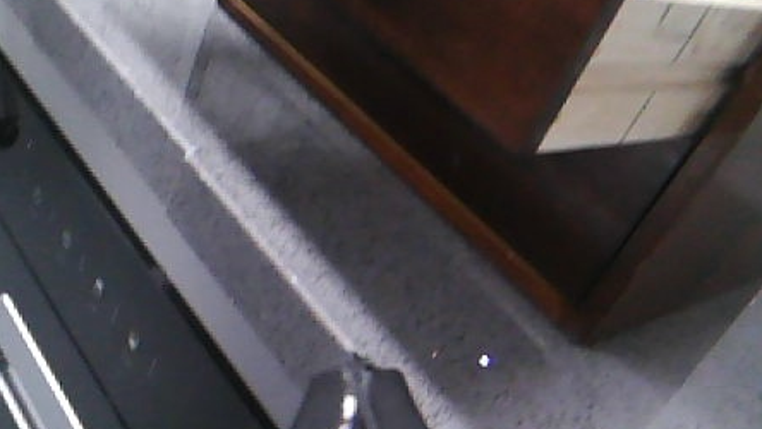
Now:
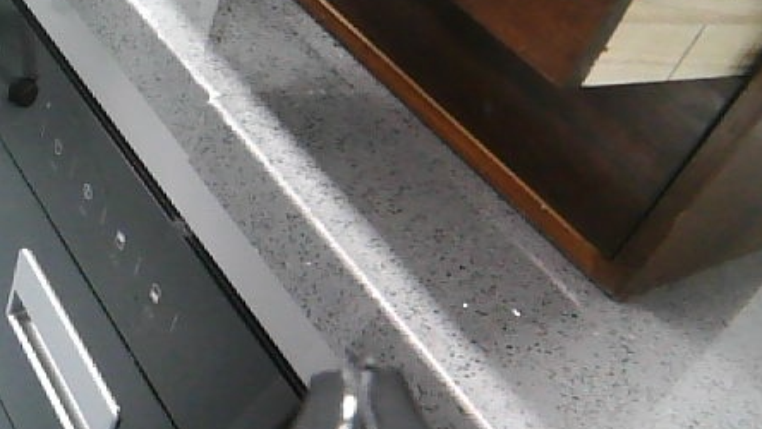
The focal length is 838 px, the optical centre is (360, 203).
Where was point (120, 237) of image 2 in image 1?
[99, 284]
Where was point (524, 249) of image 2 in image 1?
[492, 298]
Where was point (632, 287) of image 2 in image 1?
[597, 333]
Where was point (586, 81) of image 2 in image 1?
[539, 148]
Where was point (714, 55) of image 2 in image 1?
[664, 119]
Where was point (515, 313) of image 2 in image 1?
[484, 360]
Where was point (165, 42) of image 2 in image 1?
[143, 98]
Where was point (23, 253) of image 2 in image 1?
[2, 298]
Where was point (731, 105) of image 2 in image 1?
[685, 161]
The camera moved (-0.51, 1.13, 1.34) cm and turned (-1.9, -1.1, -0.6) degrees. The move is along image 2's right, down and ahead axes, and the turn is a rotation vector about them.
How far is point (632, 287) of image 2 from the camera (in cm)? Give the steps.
Match in image 1: (597, 333)
Lens distortion: small
With the camera's turn undone = (597, 333) rotated by (1.9, 1.1, 0.6) degrees = (612, 308)
Parallax in y = 308 - 287 = 21 px
Pixels from centre = 308 - 203 = 105 px
Depth = (focal length * move down - pixels from centre * move ahead) / parallax = (838 * 1.13 - 105 * 1.34) / 21 = (946.94 - 140.7) / 21 = 806.24 / 21 = 38.4 cm
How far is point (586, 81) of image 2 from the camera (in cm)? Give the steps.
Match in image 1: (539, 148)
Lens distortion: small
With the camera's turn undone = (539, 148) rotated by (1.9, 1.1, 0.6) degrees = (557, 122)
Parallax in y = 122 - 81 = 41 px
Pixels from centre = 122 - 203 = -81 px
Depth = (focal length * move down - pixels from centre * move ahead) / parallax = (838 * 1.13 - (-81) * 1.34) / 41 = (946.94 - (-108.54)) / 41 = 1055.48 / 41 = 25.7 cm
